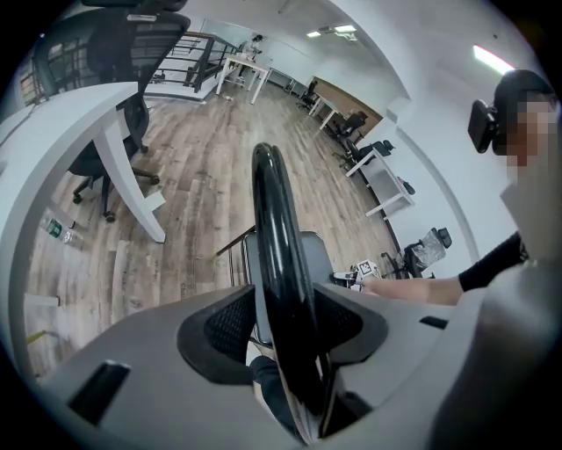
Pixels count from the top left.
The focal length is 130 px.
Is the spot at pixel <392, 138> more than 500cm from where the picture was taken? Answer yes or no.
No
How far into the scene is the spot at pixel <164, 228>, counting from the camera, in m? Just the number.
0.662
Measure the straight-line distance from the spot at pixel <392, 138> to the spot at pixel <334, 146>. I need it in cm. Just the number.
148.5
